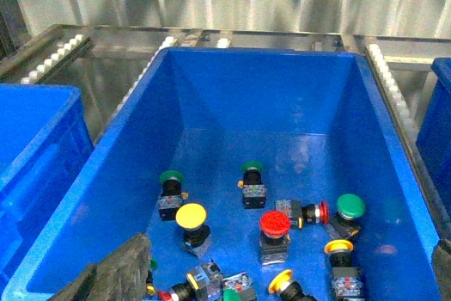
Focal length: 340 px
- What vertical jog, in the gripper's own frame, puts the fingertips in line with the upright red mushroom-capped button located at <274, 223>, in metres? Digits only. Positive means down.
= 0.207
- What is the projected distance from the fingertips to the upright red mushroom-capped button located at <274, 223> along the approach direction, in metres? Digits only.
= 0.268
